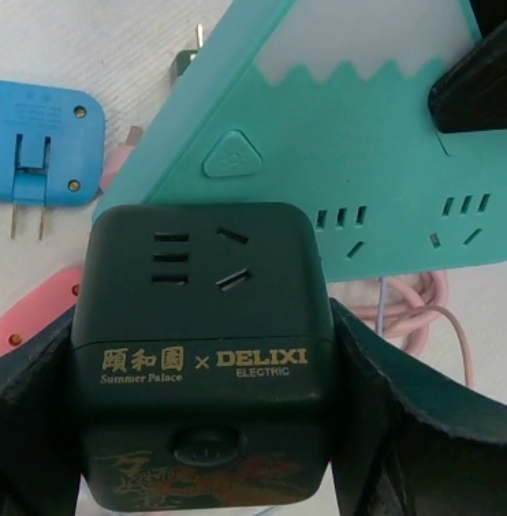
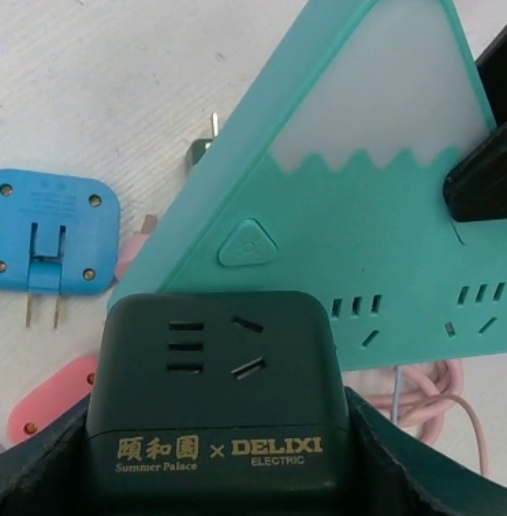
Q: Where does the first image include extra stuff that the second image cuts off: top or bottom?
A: bottom
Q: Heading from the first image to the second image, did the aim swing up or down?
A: up
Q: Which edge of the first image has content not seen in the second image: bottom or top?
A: bottom
